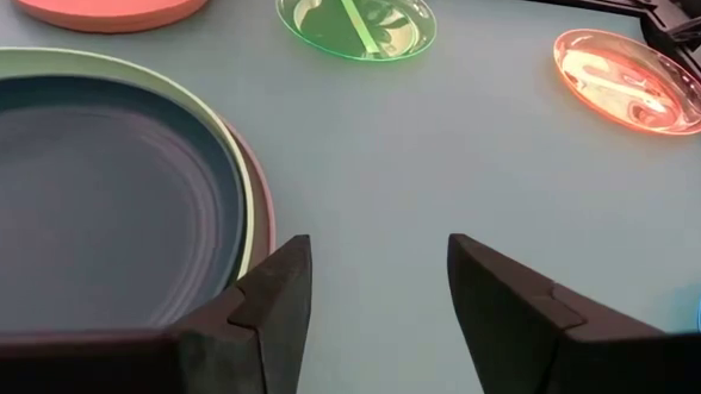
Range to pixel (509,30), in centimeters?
41.8 centimeters.
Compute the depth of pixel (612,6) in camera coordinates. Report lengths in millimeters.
475 millimeters.
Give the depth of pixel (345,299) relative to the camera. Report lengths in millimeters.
217 millimeters.
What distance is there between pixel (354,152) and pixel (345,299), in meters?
0.109 meters.
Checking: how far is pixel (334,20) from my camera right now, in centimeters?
36.6 centimeters.
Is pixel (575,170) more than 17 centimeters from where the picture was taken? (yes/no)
Yes.
